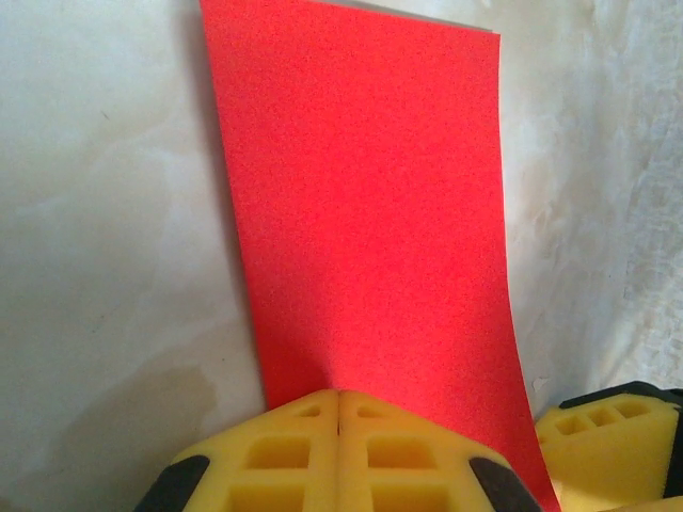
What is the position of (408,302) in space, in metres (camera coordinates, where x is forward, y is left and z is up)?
(0.108, -0.019, -0.011)

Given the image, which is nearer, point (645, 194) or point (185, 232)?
point (185, 232)

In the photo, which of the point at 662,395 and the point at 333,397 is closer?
the point at 333,397

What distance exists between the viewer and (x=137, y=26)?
62 millimetres

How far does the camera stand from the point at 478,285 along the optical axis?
0.425 ft

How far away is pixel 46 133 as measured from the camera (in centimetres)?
5.6

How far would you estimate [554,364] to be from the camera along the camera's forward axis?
18.3 centimetres

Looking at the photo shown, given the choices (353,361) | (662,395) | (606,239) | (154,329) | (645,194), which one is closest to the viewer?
(154,329)

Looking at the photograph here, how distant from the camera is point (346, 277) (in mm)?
93

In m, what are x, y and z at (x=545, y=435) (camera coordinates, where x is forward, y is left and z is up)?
(0.162, -0.082, -0.069)

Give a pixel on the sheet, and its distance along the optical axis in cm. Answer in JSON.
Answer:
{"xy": [363, 213], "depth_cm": 9.5}

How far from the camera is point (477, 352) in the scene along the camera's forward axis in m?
0.132

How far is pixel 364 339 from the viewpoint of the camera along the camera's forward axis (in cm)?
9.9

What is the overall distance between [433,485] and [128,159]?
0.065m

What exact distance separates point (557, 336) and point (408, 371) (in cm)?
10.5

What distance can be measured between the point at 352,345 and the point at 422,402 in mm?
34

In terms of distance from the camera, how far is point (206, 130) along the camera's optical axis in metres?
0.071

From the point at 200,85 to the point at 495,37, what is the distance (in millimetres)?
96
